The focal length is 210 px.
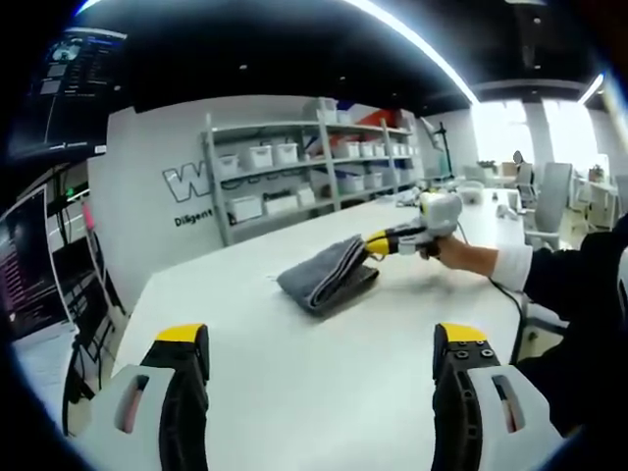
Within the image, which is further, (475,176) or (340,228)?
(475,176)

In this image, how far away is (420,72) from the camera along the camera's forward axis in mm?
2564

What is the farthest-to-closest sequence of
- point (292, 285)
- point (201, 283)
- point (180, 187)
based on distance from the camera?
point (180, 187), point (201, 283), point (292, 285)

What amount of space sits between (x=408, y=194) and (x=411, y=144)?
4.128m

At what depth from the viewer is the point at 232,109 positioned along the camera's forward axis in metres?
2.419

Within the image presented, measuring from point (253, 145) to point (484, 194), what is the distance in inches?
110.14

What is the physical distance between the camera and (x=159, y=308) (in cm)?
47.1

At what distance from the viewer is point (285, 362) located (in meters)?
0.267

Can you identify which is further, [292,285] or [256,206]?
[256,206]

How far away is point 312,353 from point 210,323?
257 millimetres

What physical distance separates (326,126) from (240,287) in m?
2.763

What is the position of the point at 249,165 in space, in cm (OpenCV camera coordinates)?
(-75.4, -77.7, 214.1)

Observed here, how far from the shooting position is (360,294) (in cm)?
41.7

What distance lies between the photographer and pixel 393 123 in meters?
4.520

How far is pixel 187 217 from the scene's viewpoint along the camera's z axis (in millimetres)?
2277

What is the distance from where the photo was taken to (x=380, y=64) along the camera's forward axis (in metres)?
2.363

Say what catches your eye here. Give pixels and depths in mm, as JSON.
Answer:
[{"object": "white table", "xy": [294, 392], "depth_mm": 209}, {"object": "folded grey towel", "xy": [327, 277], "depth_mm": 383}]

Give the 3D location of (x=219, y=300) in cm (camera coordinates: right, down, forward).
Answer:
(-26.1, 17.3, 49.1)
